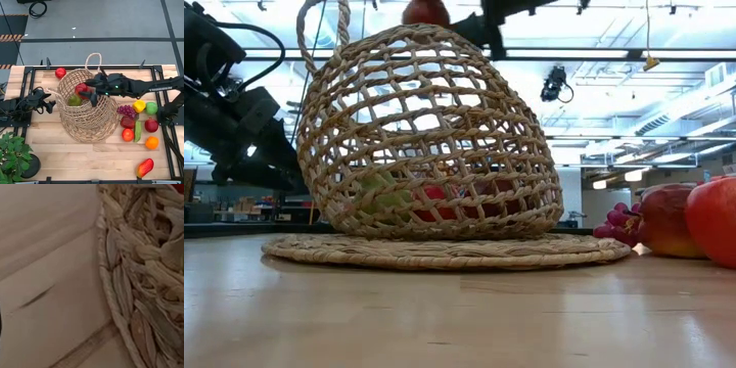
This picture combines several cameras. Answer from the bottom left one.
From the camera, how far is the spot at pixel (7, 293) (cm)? Somewhere near 21.1 cm.
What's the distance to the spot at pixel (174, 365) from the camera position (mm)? The camera is 198 mm from the spot at pixel (174, 365).
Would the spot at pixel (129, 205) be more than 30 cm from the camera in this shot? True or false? false
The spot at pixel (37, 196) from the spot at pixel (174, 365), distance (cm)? That's roughly 16.4 cm.
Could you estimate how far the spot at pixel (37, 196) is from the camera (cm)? That's 27.3 cm.
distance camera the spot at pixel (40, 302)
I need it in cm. Approximately 21.3 cm.
